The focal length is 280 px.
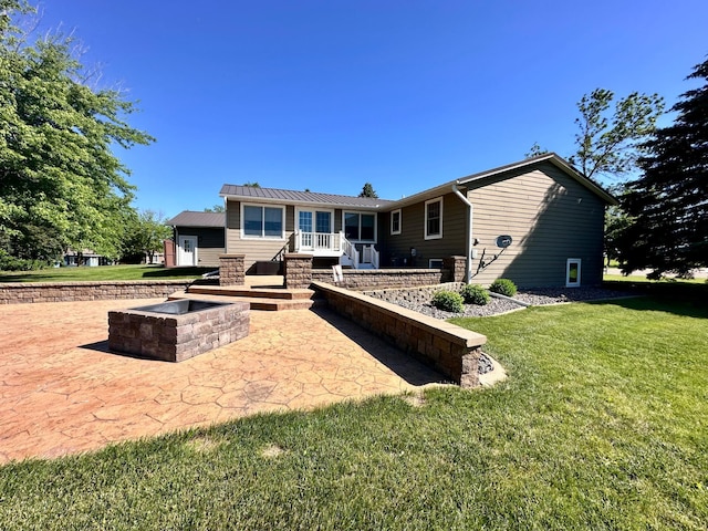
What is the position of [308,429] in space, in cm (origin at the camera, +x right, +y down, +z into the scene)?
(-34, 122, 208)

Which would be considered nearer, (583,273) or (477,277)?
(477,277)

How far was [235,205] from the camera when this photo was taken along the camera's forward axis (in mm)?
11195

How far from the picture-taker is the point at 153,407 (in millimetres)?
2422

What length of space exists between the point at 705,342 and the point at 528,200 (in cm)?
655

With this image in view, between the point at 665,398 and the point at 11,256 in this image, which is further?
the point at 11,256

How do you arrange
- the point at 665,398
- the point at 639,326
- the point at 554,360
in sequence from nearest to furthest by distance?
the point at 665,398, the point at 554,360, the point at 639,326

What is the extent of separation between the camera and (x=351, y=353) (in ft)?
12.5

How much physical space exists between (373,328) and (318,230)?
28.3 ft

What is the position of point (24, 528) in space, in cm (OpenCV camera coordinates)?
(-152, 121, 129)

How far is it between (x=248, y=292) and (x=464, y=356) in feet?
18.5

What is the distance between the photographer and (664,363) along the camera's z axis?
11.9 feet

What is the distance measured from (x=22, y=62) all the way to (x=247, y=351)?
44.6ft

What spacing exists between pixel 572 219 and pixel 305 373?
1204 cm

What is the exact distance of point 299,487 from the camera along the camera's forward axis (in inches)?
61.4

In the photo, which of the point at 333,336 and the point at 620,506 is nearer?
the point at 620,506

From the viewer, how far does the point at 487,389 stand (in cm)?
277

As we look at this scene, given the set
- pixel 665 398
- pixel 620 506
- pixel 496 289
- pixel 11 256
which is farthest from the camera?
pixel 11 256

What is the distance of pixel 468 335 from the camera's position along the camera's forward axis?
9.32ft

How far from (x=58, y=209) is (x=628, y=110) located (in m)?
29.0

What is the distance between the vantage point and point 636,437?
211 cm

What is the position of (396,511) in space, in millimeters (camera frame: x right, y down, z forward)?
(218, 1259, 1427)

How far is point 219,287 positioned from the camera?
24.7 feet
